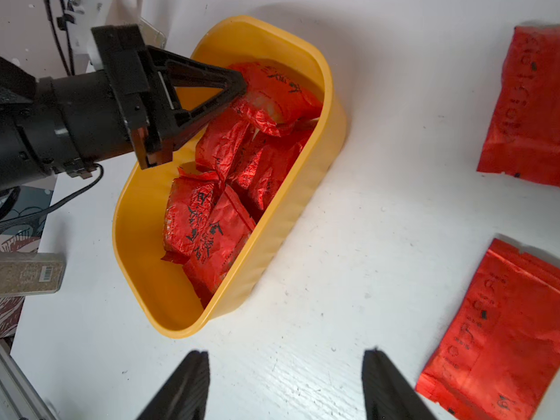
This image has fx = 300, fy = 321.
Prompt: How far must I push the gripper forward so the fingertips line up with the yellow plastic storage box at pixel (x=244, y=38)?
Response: 24.2cm.

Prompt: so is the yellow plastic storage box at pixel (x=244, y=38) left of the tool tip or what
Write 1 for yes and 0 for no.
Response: 1

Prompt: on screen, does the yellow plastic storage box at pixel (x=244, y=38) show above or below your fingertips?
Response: Above.

